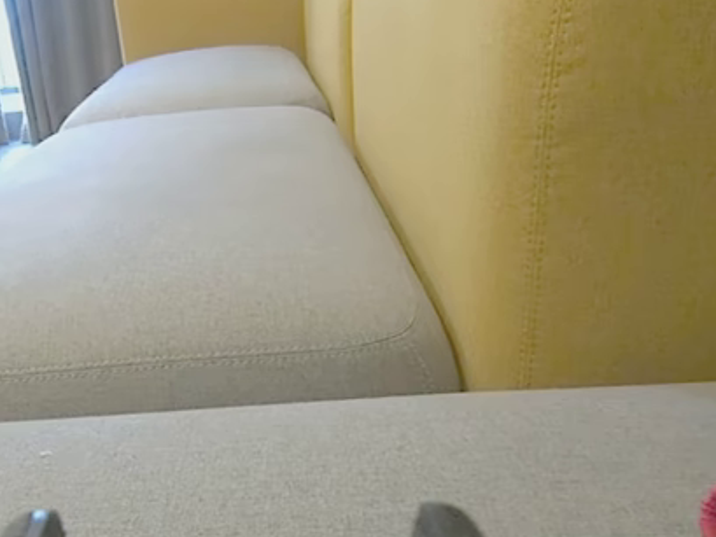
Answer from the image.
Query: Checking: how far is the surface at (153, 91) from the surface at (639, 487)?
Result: Approximately 179.4 centimeters.
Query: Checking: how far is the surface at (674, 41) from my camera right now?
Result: Approximately 56.8 centimeters.
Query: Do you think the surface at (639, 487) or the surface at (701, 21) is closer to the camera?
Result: The surface at (639, 487).
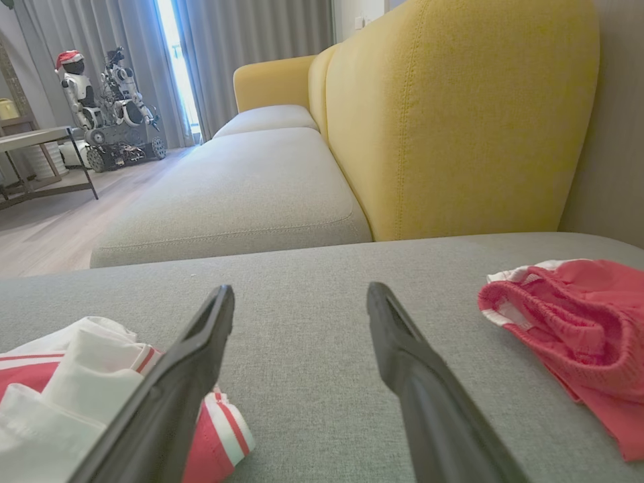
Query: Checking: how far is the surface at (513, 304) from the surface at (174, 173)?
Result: Approximately 92.5 centimeters.
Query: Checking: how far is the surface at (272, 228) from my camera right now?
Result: Approximately 61.2 centimeters.
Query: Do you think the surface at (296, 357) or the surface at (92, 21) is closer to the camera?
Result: The surface at (296, 357).
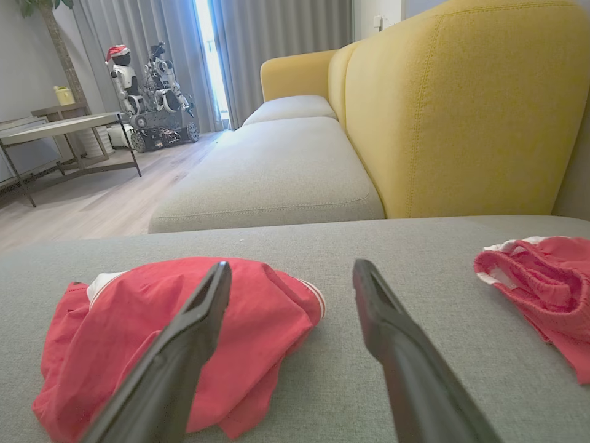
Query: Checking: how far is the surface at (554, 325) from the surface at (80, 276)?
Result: Approximately 53.6 centimeters.
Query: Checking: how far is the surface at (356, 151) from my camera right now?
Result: Approximately 111.0 centimeters.
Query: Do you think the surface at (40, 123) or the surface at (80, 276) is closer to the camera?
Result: The surface at (80, 276).
